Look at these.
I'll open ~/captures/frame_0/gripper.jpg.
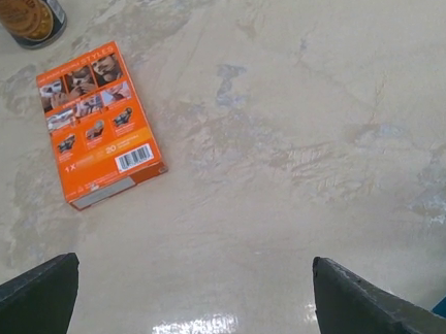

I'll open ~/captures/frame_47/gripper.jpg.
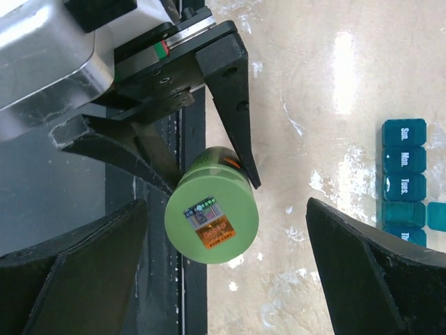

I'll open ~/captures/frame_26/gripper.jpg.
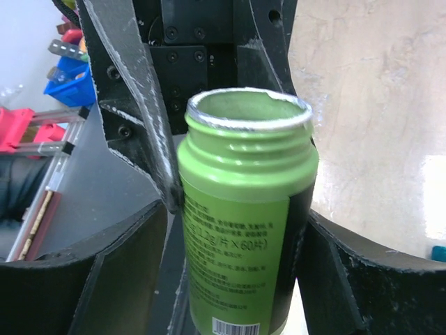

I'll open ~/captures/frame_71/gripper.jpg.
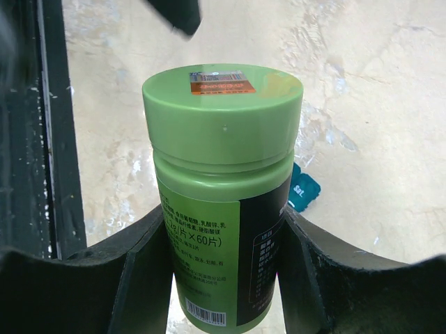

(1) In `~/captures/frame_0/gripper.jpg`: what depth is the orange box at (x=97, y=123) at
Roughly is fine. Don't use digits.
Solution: Forty-one centimetres
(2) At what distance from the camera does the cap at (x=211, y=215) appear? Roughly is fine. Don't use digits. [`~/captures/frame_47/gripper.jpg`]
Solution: Fourteen centimetres
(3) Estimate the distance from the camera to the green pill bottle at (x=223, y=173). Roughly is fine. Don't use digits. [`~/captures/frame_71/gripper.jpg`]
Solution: Eight centimetres
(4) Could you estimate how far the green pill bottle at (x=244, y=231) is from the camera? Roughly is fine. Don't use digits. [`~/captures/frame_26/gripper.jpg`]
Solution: Nine centimetres
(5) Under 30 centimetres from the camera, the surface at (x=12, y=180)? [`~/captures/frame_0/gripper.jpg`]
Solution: No
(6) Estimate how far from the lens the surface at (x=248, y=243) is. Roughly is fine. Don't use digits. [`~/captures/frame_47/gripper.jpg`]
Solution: Fifteen centimetres
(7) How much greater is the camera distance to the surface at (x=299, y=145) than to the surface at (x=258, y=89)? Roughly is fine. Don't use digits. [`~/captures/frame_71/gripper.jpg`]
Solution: Twenty-five centimetres
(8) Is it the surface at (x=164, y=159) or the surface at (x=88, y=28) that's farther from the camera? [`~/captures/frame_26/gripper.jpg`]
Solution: The surface at (x=88, y=28)
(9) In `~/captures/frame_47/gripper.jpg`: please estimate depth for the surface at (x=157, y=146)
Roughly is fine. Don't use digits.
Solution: Twenty centimetres
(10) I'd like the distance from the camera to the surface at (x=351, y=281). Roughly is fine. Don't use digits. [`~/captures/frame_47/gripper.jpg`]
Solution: Nine centimetres
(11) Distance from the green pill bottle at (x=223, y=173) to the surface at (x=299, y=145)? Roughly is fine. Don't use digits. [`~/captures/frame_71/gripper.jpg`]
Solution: Twenty-seven centimetres
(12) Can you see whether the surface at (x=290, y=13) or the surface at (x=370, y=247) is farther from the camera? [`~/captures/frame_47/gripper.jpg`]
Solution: The surface at (x=290, y=13)
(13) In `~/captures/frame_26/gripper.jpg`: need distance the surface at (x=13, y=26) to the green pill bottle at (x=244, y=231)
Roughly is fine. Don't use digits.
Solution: One hundred seventy centimetres
